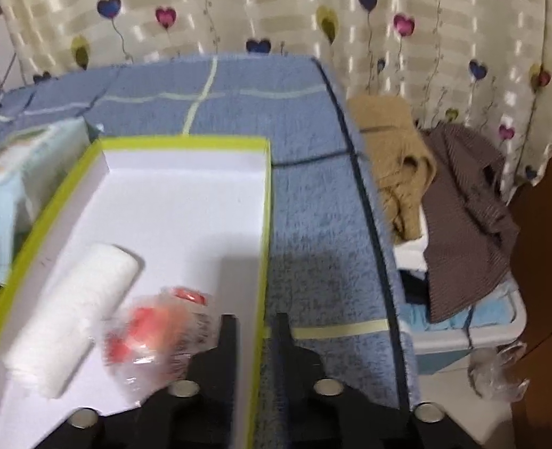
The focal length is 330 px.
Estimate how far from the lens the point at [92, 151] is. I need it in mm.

The point at [92, 151] lies at roughly 242 millimeters from the camera.

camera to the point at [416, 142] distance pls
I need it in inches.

The point at [416, 142] is at a depth of 17.7 inches.

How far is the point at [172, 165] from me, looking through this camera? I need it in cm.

Looking through the camera, the point at [172, 165] is about 26.5 centimeters away.

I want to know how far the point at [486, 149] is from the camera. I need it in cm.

The distance from the camera to the point at [486, 149] is 65.8 centimeters.

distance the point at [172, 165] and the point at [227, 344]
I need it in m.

The straight-line distance between the point at [172, 165] and the point at [227, 344] is 0.201 meters.

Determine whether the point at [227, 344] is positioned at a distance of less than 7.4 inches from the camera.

yes

